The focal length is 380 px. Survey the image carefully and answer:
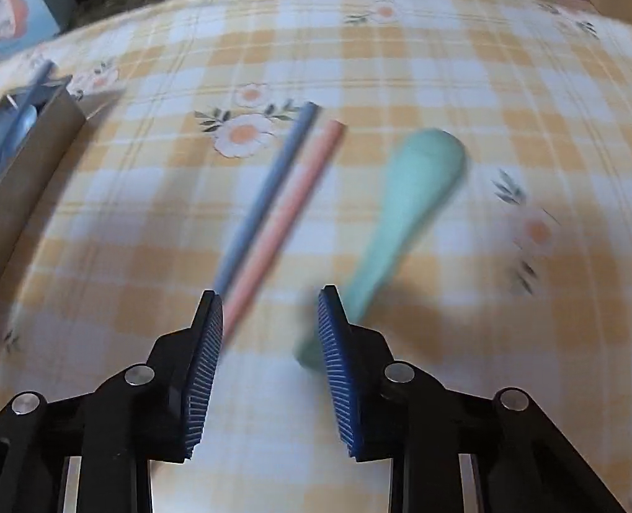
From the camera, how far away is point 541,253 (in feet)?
0.541

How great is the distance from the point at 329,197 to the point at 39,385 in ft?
0.608

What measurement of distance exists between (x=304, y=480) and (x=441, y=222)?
13.0 centimetres

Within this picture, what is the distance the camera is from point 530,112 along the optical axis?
0.209m

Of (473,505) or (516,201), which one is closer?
(473,505)

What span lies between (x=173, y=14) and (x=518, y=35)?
32.5 cm

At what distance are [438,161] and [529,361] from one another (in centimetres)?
10.3

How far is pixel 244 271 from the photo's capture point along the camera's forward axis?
0.587ft

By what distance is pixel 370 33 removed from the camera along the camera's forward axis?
26.1 centimetres

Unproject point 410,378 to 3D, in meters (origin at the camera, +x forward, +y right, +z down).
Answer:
(0.080, 0.021, 0.027)

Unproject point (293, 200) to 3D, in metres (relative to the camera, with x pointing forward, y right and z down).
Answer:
(0.195, -0.012, -0.029)

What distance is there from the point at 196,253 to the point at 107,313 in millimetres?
57

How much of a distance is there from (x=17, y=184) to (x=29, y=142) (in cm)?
3.0

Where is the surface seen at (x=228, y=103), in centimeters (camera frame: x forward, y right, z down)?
(23.6, -5.7, -10.2)

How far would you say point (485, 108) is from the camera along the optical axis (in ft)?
0.697

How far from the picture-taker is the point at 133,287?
7.08 inches

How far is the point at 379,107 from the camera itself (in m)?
0.220

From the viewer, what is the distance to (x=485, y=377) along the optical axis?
0.143m

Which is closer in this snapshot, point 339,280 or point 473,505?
point 473,505

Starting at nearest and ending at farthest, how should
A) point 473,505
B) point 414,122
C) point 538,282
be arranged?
point 473,505, point 538,282, point 414,122

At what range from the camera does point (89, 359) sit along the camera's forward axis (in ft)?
0.534

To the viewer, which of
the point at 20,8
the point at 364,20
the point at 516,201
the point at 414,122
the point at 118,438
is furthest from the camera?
the point at 20,8

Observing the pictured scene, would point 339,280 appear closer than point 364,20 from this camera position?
Yes
